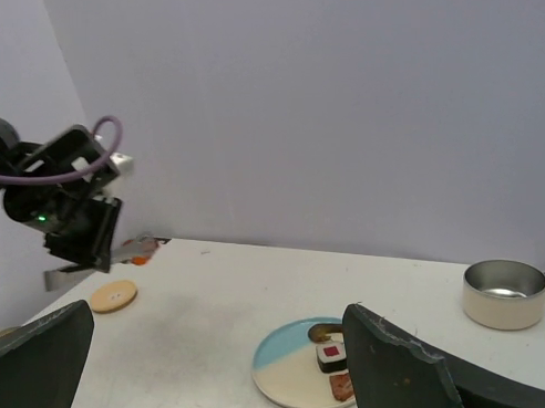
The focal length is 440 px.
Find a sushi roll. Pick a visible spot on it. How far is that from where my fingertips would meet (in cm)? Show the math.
Where the fingertips would meet: at (215, 312), depth ≈ 14.9 cm
Sushi roll: at (330, 352), depth ≈ 67.0 cm
Forward = object depth - fingertip depth = 67.0 - 14.9 = 52.1 cm
Right of the fingertips ≈ 15.6 cm
Down from the fingertips ≈ 12.0 cm
Distance = √(forward² + right² + down²) = √(52.1² + 15.6² + 12.0²) = 55.7 cm
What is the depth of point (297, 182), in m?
0.957
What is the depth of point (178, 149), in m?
1.073
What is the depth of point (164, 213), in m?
1.222
